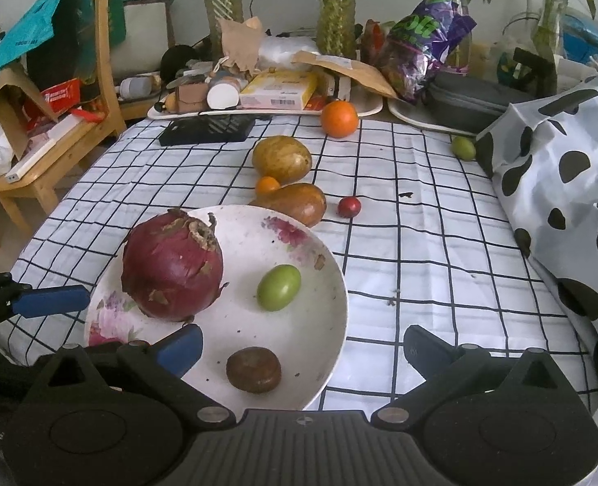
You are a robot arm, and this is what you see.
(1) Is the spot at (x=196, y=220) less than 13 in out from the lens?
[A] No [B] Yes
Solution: B
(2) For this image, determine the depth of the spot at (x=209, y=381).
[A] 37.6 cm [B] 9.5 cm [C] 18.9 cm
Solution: C
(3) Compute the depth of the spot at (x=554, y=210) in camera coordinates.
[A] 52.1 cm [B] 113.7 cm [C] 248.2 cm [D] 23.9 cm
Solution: D
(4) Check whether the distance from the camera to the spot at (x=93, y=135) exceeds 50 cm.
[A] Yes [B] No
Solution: A
